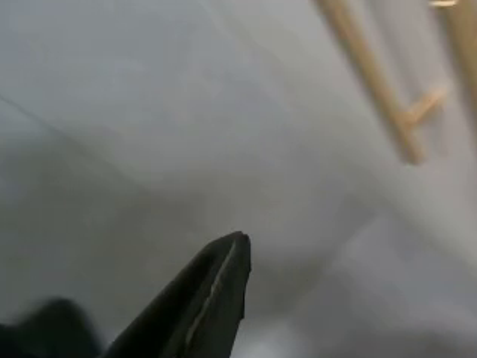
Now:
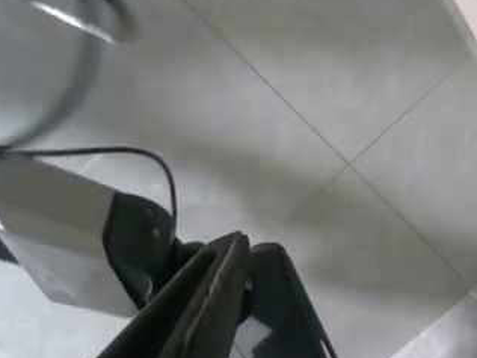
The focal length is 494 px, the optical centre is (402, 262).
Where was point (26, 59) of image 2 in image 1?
out of view
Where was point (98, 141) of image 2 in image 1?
out of view
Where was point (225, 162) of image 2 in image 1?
out of view
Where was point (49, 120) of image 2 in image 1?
out of view
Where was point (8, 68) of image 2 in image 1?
out of view
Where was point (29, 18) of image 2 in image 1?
out of view
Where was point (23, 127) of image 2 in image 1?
out of view
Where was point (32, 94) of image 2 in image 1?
out of view
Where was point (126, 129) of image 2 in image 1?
out of view
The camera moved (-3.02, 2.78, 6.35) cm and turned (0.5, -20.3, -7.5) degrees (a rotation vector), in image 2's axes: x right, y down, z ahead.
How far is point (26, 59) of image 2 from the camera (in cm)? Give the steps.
Match in image 1: out of view, so can't triangulate
Estimated depth ≈ 44.7 cm
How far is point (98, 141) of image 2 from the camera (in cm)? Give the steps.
Match in image 1: out of view, so can't triangulate
Estimated depth ≈ 51.0 cm
